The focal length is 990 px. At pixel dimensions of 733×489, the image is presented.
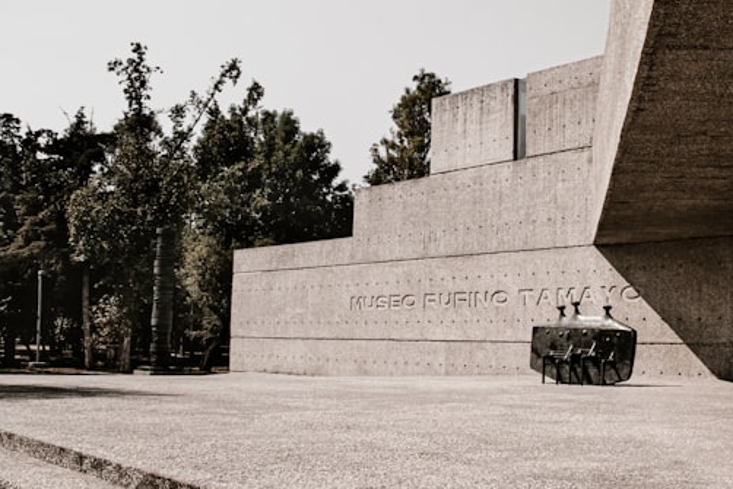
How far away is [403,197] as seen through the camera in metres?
25.1

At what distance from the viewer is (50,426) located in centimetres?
866

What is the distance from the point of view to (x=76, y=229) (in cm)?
3331

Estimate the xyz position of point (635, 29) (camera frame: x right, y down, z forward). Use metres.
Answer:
(1.72, -1.37, 6.12)

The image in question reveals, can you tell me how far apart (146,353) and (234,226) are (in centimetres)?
692

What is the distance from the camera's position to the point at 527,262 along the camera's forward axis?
21174 millimetres

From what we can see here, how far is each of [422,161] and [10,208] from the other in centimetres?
2255

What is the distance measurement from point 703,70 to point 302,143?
145ft

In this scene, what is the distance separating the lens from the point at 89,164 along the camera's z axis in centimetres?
4942

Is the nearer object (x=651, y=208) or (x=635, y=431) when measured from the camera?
(x=635, y=431)

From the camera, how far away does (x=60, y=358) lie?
47.1 m

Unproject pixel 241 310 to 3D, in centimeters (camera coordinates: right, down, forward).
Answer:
(-378, 199, 3132)

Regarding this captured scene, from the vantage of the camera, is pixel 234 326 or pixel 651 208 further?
pixel 234 326

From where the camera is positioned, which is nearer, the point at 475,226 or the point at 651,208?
the point at 651,208

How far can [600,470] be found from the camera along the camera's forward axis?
5.84m

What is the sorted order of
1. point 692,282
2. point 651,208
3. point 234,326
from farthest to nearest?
1. point 234,326
2. point 692,282
3. point 651,208

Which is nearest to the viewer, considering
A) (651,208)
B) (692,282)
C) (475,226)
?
(651,208)

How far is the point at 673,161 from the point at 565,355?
23.4 feet

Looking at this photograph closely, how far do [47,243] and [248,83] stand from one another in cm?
1256

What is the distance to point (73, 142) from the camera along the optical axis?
50877 millimetres

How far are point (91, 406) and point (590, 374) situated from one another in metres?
8.53

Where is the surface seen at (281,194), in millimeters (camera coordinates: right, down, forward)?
(-4015, -2412, 48086)

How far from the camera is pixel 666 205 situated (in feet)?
43.4
